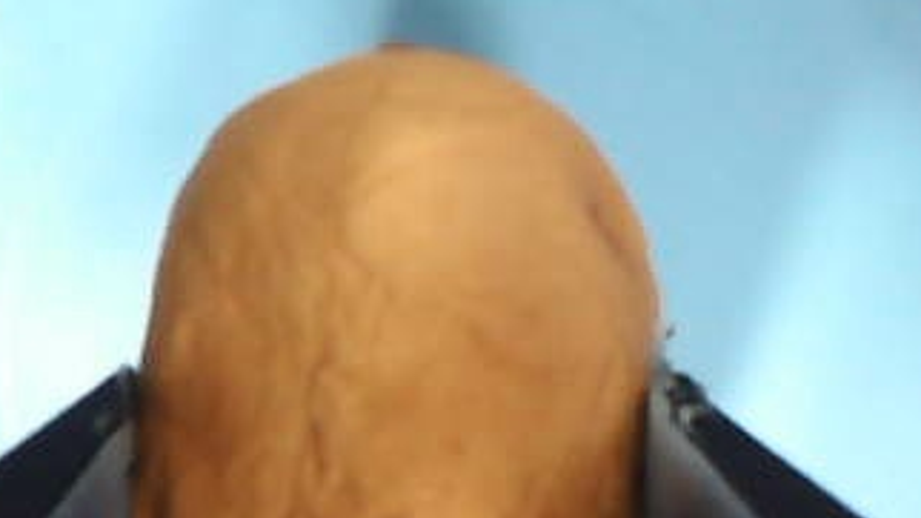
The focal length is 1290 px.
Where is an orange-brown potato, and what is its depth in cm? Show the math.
Location: (404, 336)
Opposite edges: (135, 438), (638, 465)
Span in pixels = sqrt((638 - 135)**2 + (465 - 438)**2) = 504 px
Actual span ~ 4.6 cm
Depth = focal length * actual span / span in pixels = 1290 * 4.6 / 504 = 11.8 cm
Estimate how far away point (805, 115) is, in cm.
17.4
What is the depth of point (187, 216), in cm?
12.5
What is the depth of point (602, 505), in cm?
11.4
